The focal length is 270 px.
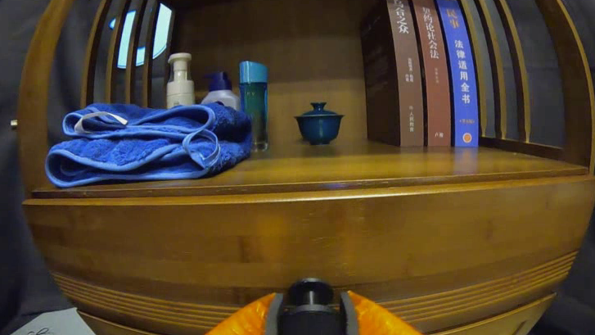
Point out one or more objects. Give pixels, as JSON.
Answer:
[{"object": "drawer knob", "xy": [309, 305]}, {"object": "countertop", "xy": [359, 169]}]

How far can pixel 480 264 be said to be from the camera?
12.9 cm

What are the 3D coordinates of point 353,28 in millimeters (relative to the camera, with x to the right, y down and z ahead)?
(104, -321, 459)

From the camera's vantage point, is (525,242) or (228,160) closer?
(525,242)

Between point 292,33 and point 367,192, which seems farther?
point 292,33

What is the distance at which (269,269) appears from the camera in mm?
133

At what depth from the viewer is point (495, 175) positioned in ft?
0.45

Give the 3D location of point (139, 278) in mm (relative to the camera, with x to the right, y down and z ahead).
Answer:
(-104, 78, 138)

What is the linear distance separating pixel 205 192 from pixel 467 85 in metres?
0.36

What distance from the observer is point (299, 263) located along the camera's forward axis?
0.13 m

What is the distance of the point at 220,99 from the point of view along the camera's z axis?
0.38 meters

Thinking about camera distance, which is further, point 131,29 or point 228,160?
point 131,29

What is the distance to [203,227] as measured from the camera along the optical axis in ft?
0.43

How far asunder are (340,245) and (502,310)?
0.518 ft

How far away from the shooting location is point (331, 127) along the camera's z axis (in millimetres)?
386

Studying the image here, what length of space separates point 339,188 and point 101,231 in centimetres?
15.4

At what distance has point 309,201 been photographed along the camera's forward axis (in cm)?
12.9

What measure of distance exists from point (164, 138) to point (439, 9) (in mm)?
402
